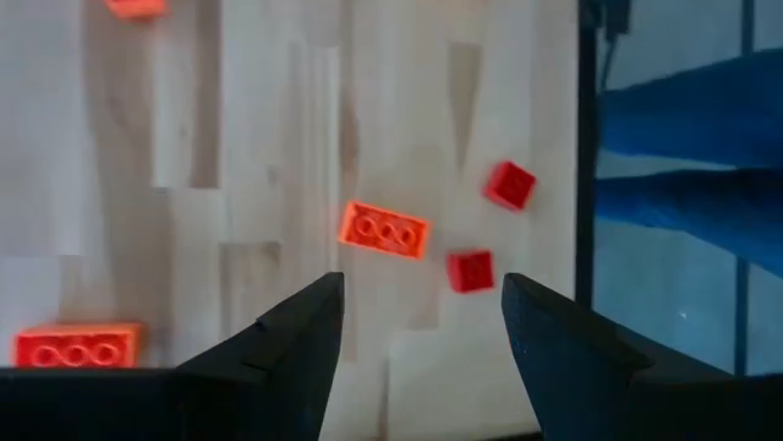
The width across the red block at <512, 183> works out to 38 millimeters.
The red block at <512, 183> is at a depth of 336 millimeters.
